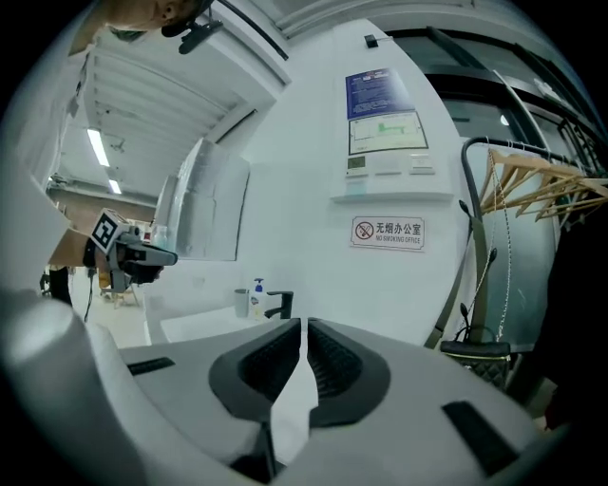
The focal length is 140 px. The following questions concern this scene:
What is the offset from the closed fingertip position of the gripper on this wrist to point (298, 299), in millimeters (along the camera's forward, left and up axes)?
(485, 18, -183)

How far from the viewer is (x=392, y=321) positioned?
0.396m

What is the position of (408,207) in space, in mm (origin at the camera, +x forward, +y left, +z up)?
(423, -362, 129)

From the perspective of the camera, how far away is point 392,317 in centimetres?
39.9

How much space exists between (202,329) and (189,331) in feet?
0.166

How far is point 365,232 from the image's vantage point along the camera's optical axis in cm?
49.5

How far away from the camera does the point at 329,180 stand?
59.5cm

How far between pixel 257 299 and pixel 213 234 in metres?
0.456

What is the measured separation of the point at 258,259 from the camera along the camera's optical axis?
74.9cm

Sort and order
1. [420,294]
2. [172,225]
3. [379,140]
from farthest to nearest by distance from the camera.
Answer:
[172,225] > [379,140] > [420,294]

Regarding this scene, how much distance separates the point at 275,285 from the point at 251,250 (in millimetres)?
265

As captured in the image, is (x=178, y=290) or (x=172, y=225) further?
(x=172, y=225)

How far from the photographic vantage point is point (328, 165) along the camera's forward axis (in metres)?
0.605

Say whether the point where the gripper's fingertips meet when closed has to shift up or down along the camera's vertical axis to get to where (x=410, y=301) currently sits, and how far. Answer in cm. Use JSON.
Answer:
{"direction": "down", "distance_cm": 13.0}

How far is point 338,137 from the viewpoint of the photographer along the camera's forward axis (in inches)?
21.57

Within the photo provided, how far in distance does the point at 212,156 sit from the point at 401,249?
1029mm

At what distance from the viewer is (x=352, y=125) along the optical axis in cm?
51.4

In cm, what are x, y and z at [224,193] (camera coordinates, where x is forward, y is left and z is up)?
(75.8, 47.4, 30.6)

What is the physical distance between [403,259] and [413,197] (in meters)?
0.214

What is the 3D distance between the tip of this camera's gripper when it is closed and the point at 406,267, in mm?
452

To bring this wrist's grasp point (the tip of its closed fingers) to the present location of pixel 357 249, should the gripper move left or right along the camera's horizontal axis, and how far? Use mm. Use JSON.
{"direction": "right", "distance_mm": 200}

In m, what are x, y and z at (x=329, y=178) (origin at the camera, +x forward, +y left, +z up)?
(0.596, -0.109, 0.292)

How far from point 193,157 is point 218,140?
1.375 meters

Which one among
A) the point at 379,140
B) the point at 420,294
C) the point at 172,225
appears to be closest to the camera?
the point at 420,294

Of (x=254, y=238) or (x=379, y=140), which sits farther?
(x=254, y=238)

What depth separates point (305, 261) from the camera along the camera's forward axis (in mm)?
604

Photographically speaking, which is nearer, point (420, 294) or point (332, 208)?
point (420, 294)
